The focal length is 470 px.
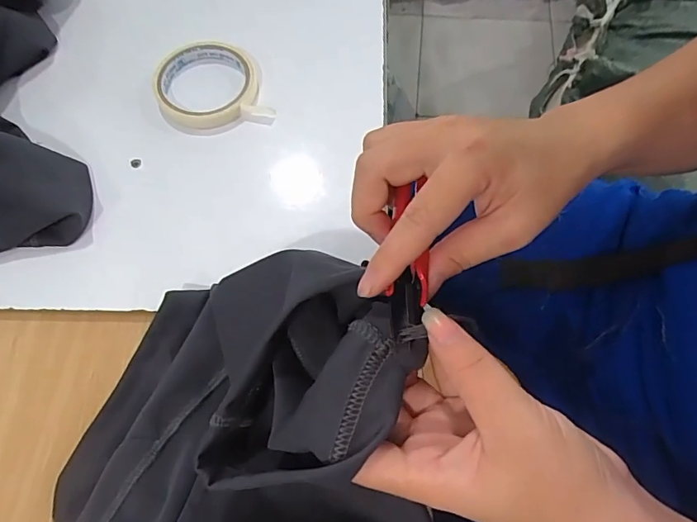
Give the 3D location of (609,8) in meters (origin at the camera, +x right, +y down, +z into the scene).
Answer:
(0.546, -0.528, 0.976)

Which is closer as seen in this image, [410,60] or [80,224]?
[80,224]

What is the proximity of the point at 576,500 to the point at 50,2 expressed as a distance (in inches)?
24.00

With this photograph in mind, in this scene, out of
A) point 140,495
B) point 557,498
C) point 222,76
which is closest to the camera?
point 557,498

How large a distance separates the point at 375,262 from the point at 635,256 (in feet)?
0.74

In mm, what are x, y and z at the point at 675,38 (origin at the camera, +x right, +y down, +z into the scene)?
(629, -427, 895)

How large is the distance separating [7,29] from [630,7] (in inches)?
42.10

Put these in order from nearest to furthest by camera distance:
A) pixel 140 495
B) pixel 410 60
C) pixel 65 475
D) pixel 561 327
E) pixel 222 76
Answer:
pixel 140 495 < pixel 65 475 < pixel 561 327 < pixel 222 76 < pixel 410 60

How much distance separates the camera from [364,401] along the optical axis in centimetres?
20.5

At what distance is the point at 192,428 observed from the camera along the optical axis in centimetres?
29.5

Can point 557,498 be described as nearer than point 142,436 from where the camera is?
Yes

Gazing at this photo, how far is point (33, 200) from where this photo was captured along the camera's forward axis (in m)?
0.36

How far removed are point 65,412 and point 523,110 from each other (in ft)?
4.62

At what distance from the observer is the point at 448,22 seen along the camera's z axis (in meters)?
1.51

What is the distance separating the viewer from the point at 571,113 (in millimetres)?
263

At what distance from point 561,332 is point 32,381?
39.7cm

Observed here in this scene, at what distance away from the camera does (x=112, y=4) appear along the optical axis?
99.7 cm

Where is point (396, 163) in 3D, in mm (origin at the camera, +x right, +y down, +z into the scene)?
(23, -47, 225)

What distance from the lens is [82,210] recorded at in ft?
1.20

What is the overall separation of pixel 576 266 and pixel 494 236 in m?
0.17

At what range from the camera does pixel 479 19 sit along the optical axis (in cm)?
150.0

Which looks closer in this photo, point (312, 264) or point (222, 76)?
point (312, 264)

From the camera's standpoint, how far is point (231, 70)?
43.7cm
